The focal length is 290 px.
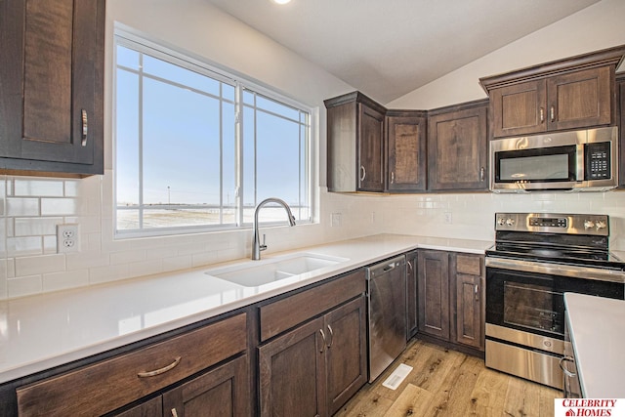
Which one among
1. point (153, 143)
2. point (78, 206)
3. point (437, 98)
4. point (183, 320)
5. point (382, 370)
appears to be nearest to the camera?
point (183, 320)

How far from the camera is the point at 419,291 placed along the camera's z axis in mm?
2689

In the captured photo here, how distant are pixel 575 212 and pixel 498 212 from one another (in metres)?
0.56

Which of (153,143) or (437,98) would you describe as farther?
(437,98)

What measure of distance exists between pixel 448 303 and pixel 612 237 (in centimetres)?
140

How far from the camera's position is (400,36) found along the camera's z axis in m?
2.37

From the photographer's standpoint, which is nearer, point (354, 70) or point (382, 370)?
point (382, 370)

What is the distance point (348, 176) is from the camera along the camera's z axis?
104 inches

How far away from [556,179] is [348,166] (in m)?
1.62

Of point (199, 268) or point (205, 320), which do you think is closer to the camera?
point (205, 320)

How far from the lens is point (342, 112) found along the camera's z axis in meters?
2.68

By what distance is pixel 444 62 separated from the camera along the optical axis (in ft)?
9.46

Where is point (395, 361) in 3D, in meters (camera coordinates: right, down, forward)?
(0.68, 1.26, 2.39)

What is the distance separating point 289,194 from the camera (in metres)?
2.52

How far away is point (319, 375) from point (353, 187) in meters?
1.56

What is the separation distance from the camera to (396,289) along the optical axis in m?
2.35

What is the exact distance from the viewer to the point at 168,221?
5.73 ft

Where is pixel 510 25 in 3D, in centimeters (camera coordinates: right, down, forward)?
(170, -157, 249)

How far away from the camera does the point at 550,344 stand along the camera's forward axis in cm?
205

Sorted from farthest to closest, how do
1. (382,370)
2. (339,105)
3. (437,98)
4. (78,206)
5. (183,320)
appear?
(437,98)
(339,105)
(382,370)
(78,206)
(183,320)

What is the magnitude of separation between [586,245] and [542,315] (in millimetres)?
758

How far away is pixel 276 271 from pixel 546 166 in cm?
224

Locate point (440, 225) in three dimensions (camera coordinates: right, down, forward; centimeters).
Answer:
(142, 18, 321)
